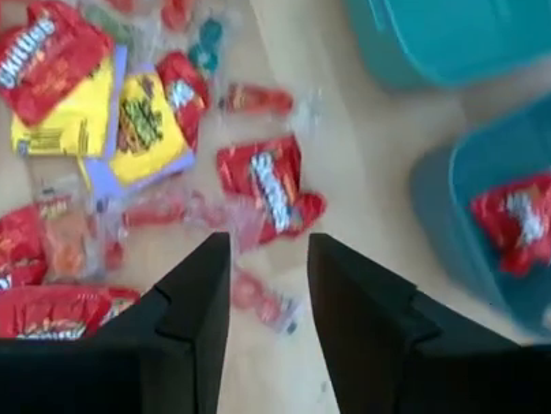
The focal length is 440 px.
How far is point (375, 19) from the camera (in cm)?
29.7
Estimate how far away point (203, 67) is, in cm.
33.0
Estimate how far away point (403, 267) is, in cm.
34.5
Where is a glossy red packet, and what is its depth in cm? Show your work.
Location: (259, 167)
Edge pixels: (250, 144), (295, 236)
Size in pixels = √((295 - 250)² + (236 - 144)²) = 102 px
True size ≈ 7.6 cm
Depth = focal length · true size / size in pixels = 440 · 7.6 / 102 = 32.8 cm
